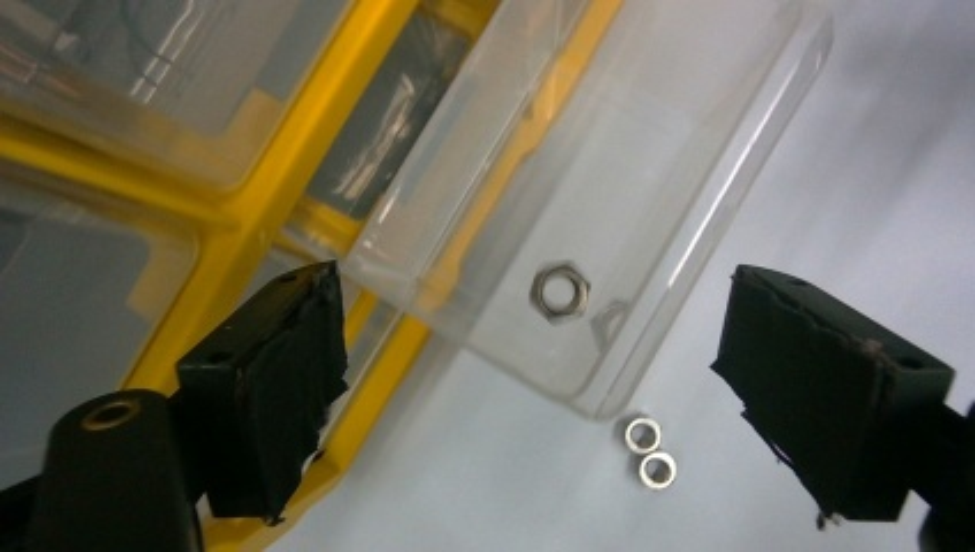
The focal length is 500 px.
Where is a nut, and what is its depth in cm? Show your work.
Location: (559, 270)
Edges: (531, 300), (589, 283)
Apparent size = √((589 - 531)² + (300 - 283)²) = 60 px
Actual size ≈ 3.8 cm
Distance from the camera = focal length × actual size / apparent size = 500 × 3.8 / 60 = 31.7 cm
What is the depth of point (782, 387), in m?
0.082
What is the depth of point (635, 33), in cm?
32.7
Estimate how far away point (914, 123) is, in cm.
30.4
